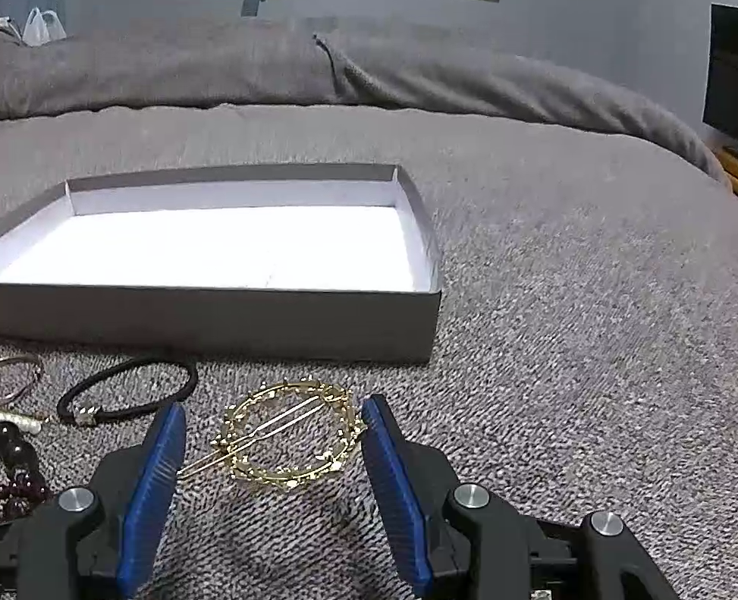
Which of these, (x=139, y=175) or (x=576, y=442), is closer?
(x=576, y=442)

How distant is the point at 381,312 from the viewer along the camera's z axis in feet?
0.64

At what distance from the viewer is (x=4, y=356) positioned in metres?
0.19

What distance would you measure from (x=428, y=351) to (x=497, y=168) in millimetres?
351

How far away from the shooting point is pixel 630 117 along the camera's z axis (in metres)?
0.73

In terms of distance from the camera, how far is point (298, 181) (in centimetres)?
35.5

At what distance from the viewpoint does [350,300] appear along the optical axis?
192mm

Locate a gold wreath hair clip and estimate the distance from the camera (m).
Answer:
[294, 437], 0.164 m

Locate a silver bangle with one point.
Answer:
(1, 380)

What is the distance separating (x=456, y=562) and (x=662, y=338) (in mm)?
234

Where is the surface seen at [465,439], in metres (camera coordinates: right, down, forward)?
(0.038, 0.053, 0.172)

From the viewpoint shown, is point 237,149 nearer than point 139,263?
No

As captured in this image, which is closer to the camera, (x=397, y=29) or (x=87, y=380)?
(x=87, y=380)

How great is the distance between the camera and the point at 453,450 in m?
0.17

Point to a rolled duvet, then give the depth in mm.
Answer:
(275, 65), 745 mm

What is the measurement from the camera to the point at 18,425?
0.491 ft

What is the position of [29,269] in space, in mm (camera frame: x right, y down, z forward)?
(-240, -22, 270)

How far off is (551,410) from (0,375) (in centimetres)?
26.4

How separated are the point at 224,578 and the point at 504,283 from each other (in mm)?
225

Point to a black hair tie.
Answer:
[126, 387]

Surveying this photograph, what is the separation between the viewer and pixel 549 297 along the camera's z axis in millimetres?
270
